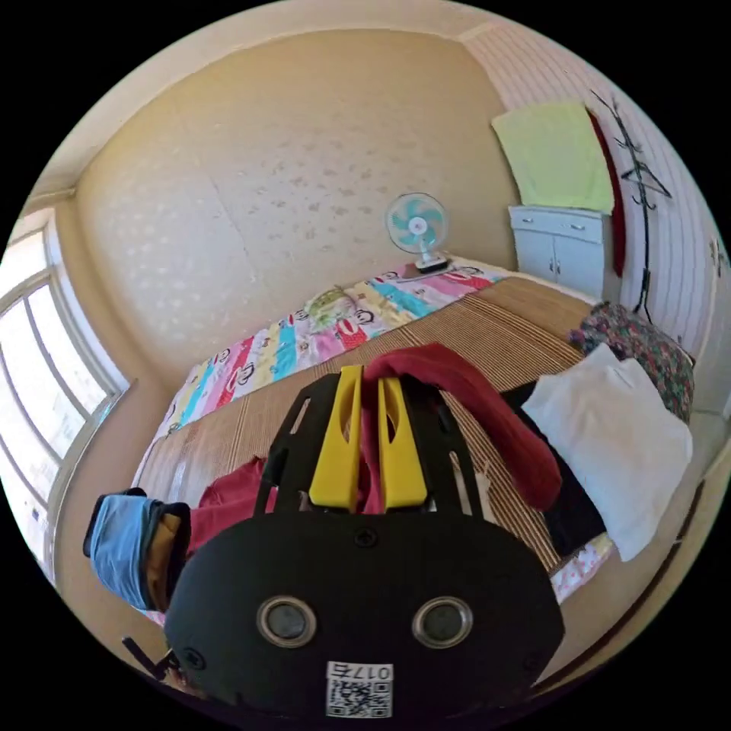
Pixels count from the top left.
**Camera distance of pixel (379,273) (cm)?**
Approx. 188.5cm

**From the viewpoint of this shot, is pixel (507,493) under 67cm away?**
Yes

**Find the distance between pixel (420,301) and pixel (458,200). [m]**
Approx. 1.465m

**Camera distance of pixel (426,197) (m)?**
Approx. 1.216m

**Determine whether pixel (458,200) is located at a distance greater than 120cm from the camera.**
Yes

